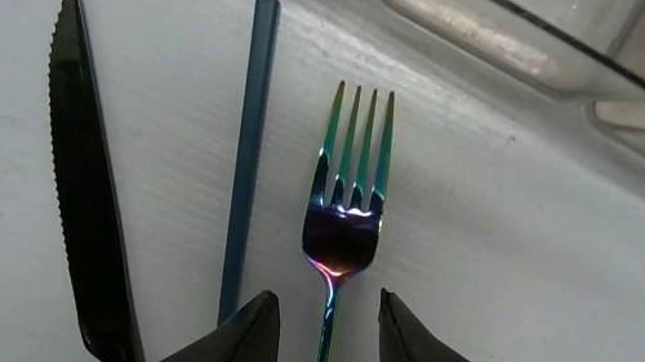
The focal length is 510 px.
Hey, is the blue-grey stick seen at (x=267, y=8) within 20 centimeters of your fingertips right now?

Yes

